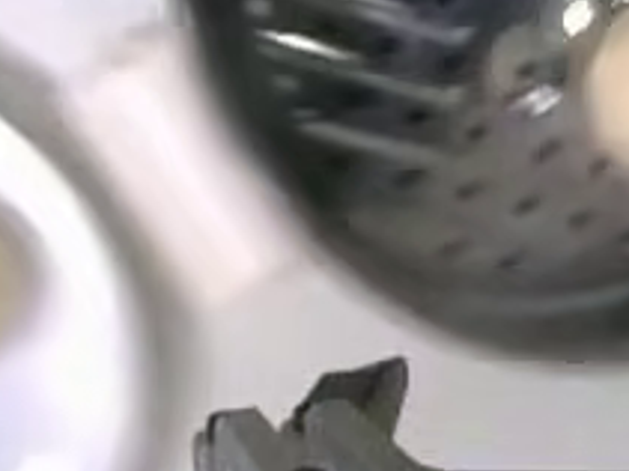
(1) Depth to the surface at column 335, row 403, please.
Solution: 18.3 centimetres
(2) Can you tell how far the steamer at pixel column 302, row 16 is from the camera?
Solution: 37.0 centimetres
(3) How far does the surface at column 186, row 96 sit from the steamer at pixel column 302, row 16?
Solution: 14.7 centimetres
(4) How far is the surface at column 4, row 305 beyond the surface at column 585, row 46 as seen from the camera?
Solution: 12.7 centimetres
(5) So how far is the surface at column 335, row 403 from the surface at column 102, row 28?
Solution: 35.5 centimetres
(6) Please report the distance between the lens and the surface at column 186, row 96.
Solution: 50.4 centimetres
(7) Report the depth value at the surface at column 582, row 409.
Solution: 54.8 centimetres
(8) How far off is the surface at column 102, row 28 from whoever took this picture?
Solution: 49.7 centimetres
